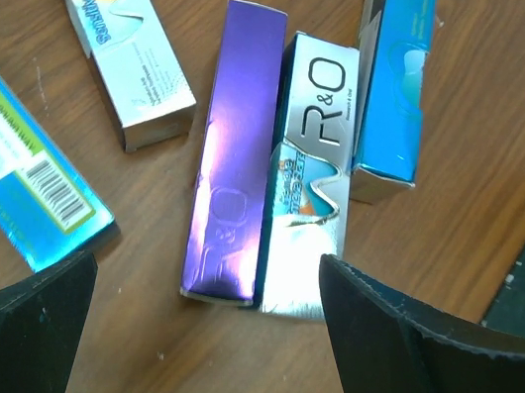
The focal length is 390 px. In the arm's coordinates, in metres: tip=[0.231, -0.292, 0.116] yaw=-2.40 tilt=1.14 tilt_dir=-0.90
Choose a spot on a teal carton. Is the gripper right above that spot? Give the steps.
Teal carton: pixel (397, 14)
Going straight down, the gripper lands at: (193, 277)
Error right in the picture: about 0.140 m
Error up in the picture: about 0.187 m
Picture right, in the arm's axes = (cos(yaw), sin(yaw)) = (cos(-2.40), sin(-2.40)) = (-0.737, -0.675)
Picture up, in the arm's axes = (-sin(yaw), cos(yaw)) = (0.675, -0.737)
Move = error right * picture right + error up * picture up = 0.140 * (-0.737, -0.675) + 0.187 * (0.675, -0.737) = (0.023, -0.232) m
Target = tip + move = (0.231, -0.292) + (0.023, -0.232) = (0.254, -0.524) m
Length of the move = sqrt(0.023^2 + (-0.232)^2) = 0.233 m
Lined up (within 0.02 m)? 0.233 >= 0.02, so no
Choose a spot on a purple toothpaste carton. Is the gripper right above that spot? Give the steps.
Purple toothpaste carton: pixel (224, 239)
Going straight down, the gripper lands at: (193, 277)
Error right in the picture: about 0.016 m
Error up in the picture: about 0.021 m
Picture right, in the arm's axes = (cos(yaw), sin(yaw)) = (cos(-2.40), sin(-2.40)) = (-0.737, -0.675)
Picture up, in the arm's axes = (-sin(yaw), cos(yaw)) = (0.675, -0.737)
Move = error right * picture right + error up * picture up = 0.016 * (-0.737, -0.675) + 0.021 * (0.675, -0.737) = (0.002, -0.026) m
Target = tip + move = (0.231, -0.292) + (0.002, -0.026) = (0.233, -0.318) m
Length of the move = sqrt(0.002^2 + (-0.026)^2) = 0.026 m
Lined up (within 0.02 m)? 0.026 >= 0.02, so no
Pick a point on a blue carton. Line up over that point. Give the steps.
Blue carton: pixel (50, 214)
Going straight down, the gripper lands at: (193, 277)
Error right in the picture: about -0.076 m
Error up in the picture: about 0.031 m
Picture right, in the arm's axes = (cos(yaw), sin(yaw)) = (cos(-2.40), sin(-2.40)) = (-0.737, -0.675)
Picture up, in the arm's axes = (-sin(yaw), cos(yaw)) = (0.675, -0.737)
Move = error right * picture right + error up * picture up = -0.076 * (-0.737, -0.675) + 0.031 * (0.675, -0.737) = (0.077, 0.028) m
Target = tip + move = (0.231, -0.292) + (0.077, 0.028) = (0.308, -0.264) m
Length of the move = sqrt(0.077^2 + 0.028^2) = 0.082 m
Lined up before moving (within 0.02 m)? 0.082 >= 0.02, so no
